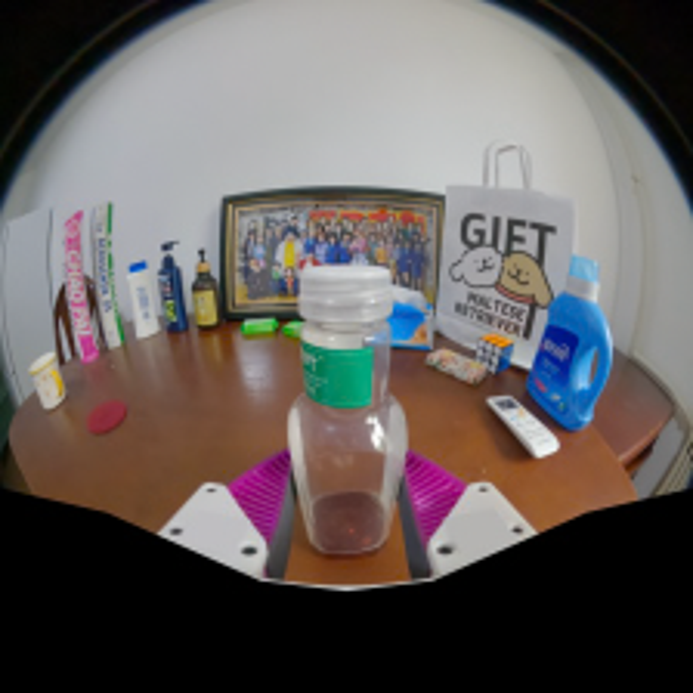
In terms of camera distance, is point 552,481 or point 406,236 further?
point 406,236

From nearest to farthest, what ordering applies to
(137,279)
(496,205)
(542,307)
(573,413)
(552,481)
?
(552,481) < (573,413) < (542,307) < (496,205) < (137,279)

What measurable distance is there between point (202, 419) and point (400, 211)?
633mm

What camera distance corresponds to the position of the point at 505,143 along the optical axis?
1.920 feet

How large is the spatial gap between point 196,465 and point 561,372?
0.48 m

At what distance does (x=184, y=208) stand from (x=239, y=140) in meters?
0.27

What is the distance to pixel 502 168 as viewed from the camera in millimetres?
629

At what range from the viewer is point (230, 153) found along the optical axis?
581 millimetres

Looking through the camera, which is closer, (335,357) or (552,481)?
(335,357)

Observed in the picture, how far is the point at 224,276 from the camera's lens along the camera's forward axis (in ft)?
2.10

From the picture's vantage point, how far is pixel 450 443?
287 mm

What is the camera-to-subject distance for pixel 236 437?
0.948ft

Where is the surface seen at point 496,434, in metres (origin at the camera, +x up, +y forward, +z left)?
(-0.115, 0.294, -0.190)

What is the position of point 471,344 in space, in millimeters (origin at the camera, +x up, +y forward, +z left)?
(0, 524, -258)

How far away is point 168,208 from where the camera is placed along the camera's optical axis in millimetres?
620

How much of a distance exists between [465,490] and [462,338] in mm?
498

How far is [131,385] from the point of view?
366mm

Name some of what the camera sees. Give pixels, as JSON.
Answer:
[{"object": "clear bottle", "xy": [344, 419]}]
